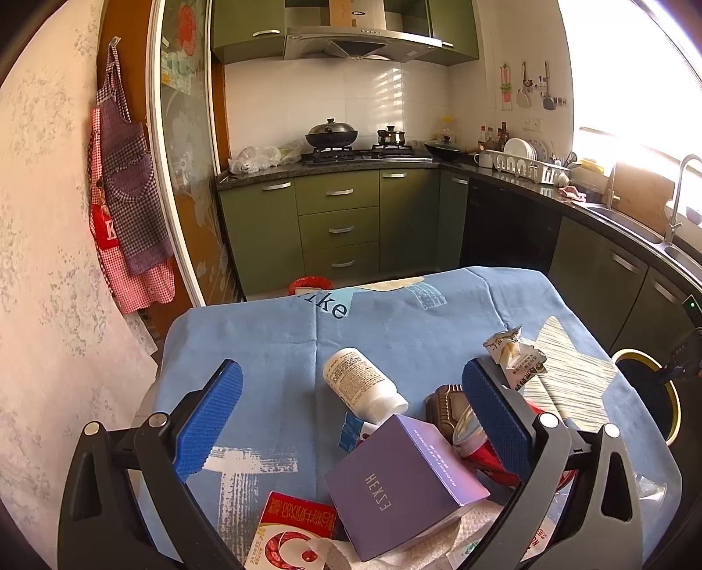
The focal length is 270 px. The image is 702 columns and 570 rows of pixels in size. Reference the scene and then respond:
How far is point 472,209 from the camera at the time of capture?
4.118 ft

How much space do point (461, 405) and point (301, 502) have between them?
0.16 m

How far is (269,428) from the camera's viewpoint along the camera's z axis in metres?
0.23

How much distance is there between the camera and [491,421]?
3.03 inches

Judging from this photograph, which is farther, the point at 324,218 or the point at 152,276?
the point at 324,218

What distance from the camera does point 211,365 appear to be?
294 millimetres

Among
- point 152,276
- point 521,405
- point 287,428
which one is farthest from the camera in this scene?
point 152,276

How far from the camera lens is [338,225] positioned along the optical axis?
147.7 cm

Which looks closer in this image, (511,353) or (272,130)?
(511,353)

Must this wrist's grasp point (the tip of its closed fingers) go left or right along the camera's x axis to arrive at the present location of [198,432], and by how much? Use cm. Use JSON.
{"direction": "left", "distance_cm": 4.8}

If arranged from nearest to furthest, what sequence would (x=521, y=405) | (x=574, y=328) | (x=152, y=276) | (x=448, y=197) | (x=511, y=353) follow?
1. (x=521, y=405)
2. (x=511, y=353)
3. (x=574, y=328)
4. (x=152, y=276)
5. (x=448, y=197)

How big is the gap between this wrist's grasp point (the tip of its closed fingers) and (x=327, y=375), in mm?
137

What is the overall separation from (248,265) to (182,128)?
853mm

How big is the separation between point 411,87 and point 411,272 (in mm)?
1404

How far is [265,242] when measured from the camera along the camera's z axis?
1419mm

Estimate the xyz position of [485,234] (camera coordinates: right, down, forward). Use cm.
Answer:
(68.2, -27.0, 119.5)

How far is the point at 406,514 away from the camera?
109 mm

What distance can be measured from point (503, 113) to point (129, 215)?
207.9cm

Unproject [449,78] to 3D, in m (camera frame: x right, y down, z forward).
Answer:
(0.806, -1.682, 1.548)

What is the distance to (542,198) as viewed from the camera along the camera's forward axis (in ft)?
2.62

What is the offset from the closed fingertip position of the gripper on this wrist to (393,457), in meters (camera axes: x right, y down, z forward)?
(0.028, 0.065, 0.007)

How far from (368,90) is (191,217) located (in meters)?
1.50

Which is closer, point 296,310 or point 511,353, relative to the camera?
point 511,353

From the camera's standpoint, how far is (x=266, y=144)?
156.5 cm

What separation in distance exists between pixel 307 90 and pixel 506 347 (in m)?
1.89

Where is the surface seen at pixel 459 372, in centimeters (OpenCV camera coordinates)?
(12.6, 9.4, 27.9)

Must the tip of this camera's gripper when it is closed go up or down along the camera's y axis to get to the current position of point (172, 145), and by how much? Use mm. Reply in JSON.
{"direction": "up", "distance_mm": 531}
